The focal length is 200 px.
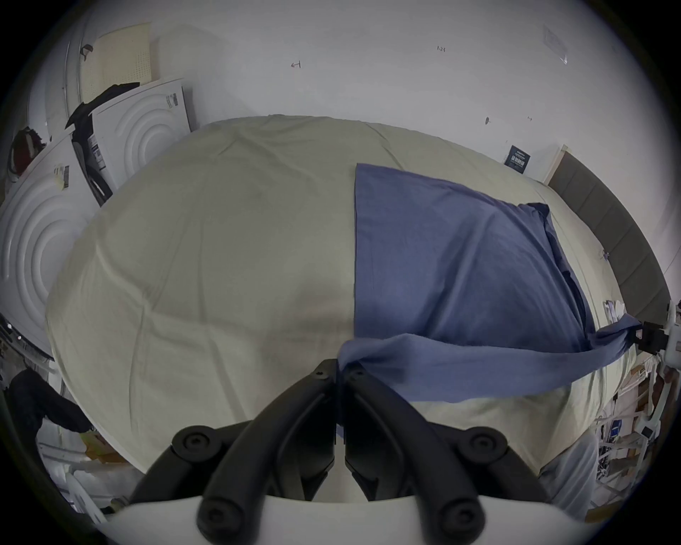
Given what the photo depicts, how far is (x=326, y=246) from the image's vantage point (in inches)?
9.73

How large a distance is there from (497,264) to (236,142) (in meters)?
0.693

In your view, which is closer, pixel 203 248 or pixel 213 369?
pixel 213 369

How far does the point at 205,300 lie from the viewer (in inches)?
7.45

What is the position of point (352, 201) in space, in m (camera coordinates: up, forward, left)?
(0.113, 0.306, -0.019)

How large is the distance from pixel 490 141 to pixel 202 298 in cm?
134.7

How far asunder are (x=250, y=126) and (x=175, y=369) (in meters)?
0.794

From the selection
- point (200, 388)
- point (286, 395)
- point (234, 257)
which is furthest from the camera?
point (234, 257)

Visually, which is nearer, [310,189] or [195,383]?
[195,383]

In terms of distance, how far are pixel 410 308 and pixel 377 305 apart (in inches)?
1.45

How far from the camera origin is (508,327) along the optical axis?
196 millimetres

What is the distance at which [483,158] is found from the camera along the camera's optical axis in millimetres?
654

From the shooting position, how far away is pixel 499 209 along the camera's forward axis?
0.354m

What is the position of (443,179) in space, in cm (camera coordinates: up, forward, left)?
(22.4, 40.8, -24.4)

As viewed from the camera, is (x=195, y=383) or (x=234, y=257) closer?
(x=195, y=383)

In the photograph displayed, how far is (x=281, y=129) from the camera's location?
0.534m

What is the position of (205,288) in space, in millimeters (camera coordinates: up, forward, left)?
(-18, 197, 154)

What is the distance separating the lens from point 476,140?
0.761 meters

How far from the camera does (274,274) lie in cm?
21.7

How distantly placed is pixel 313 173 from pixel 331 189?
66 mm

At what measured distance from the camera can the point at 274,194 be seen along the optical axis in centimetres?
30.2

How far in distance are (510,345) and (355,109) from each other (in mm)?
1048

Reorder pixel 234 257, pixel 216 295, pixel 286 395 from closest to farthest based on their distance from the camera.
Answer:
pixel 286 395, pixel 216 295, pixel 234 257
